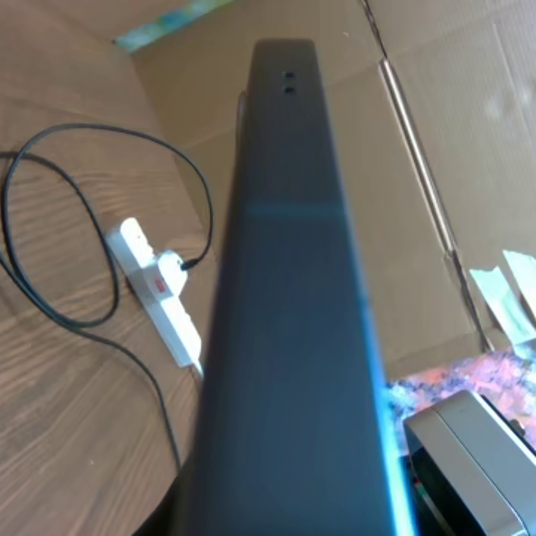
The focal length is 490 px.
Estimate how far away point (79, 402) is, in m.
0.428
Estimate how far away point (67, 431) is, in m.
0.401
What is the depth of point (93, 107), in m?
0.684
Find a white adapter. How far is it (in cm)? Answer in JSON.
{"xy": [154, 273], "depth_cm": 58.2}
